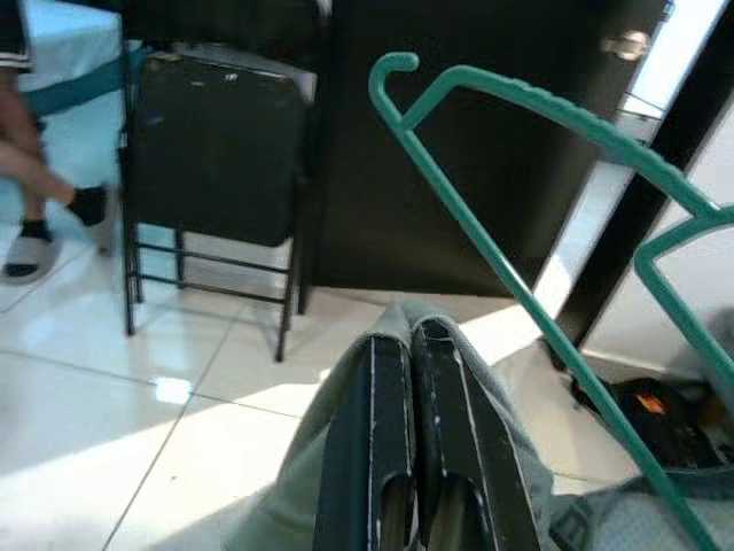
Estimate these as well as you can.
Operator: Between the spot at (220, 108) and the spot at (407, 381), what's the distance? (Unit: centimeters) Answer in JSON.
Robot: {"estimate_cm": 97.2}
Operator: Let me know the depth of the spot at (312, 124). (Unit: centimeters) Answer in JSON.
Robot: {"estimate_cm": 98.8}
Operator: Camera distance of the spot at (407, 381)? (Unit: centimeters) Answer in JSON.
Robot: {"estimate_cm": 8.2}
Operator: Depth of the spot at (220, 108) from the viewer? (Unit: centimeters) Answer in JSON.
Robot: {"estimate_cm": 93.5}
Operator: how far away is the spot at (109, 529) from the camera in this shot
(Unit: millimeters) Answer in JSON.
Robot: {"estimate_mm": 824}
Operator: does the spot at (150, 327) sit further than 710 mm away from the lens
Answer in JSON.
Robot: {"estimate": true}
